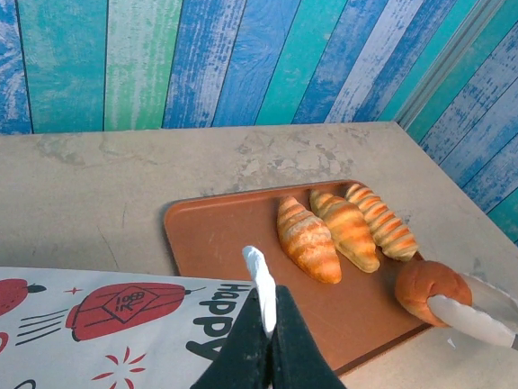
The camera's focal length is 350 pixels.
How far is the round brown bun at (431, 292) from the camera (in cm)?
46.9
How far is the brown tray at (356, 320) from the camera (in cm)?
46.2
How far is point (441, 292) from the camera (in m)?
0.436
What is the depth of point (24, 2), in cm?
39.2
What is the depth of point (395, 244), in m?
0.531
